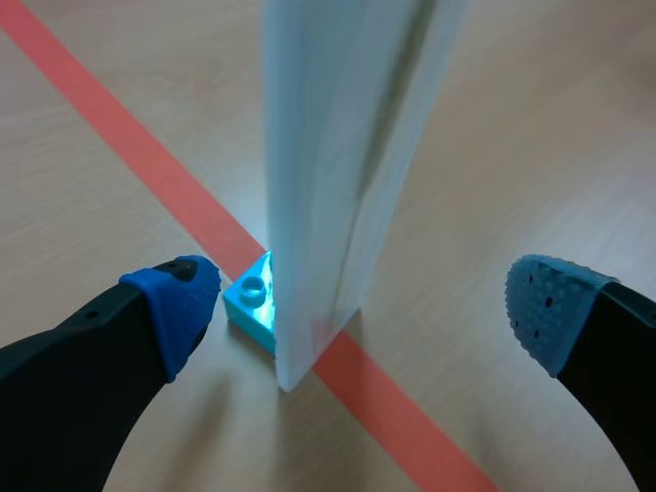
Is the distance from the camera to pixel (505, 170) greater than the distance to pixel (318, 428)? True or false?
True
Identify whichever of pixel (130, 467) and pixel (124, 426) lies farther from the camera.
Pixel (130, 467)
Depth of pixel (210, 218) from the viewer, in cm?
17.8 centimetres
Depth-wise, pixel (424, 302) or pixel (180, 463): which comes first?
Pixel (180, 463)
